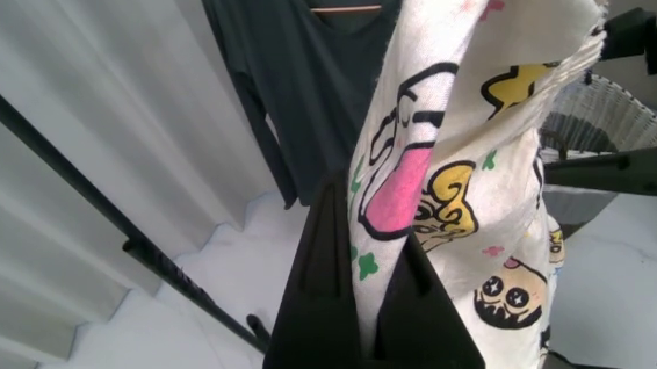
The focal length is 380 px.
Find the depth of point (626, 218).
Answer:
~110.9 centimetres
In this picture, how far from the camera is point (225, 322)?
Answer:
~84.3 centimetres
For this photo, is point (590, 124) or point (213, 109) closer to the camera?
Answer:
point (590, 124)
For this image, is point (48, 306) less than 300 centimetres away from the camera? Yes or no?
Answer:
yes
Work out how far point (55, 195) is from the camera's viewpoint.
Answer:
~108.9 centimetres
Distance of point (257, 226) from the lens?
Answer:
~152.5 centimetres
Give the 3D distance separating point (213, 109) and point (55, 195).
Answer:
~54.4 centimetres
